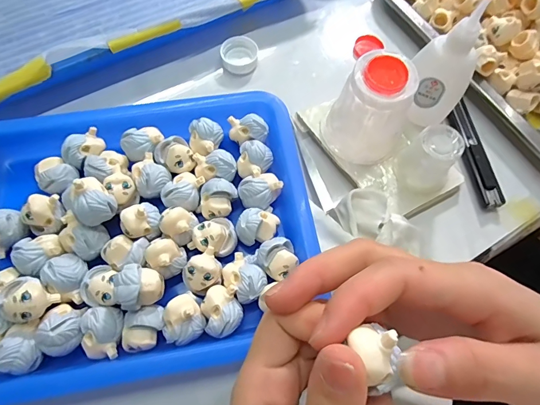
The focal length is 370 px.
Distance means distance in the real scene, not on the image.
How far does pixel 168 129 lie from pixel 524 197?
0.867ft

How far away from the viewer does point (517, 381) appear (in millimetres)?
126

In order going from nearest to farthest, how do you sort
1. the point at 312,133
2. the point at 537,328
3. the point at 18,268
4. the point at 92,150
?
the point at 537,328, the point at 18,268, the point at 92,150, the point at 312,133

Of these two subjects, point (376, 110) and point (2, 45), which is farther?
point (2, 45)

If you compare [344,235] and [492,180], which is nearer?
[344,235]

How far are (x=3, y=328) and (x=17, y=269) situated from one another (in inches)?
1.34

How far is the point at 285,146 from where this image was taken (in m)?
0.255

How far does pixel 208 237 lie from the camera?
22.4 cm

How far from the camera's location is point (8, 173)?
26.4 cm

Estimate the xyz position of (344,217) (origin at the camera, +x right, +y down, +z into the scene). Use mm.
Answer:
(51, 10, 252)

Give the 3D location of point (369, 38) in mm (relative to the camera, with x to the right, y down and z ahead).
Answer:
(86, -141, 321)

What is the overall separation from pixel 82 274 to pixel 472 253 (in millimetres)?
253

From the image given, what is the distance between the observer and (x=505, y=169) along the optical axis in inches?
11.04

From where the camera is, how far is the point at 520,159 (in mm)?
286

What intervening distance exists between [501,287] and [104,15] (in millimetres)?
350

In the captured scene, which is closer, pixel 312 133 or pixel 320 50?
pixel 312 133

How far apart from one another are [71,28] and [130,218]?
0.653ft

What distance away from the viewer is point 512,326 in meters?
0.140

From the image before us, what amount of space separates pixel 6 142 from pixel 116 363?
172 mm

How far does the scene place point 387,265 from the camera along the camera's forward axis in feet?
0.461

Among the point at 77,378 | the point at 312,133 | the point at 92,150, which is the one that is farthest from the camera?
the point at 312,133

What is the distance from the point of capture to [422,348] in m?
0.134

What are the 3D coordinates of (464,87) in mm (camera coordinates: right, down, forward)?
(134, -79, 257)
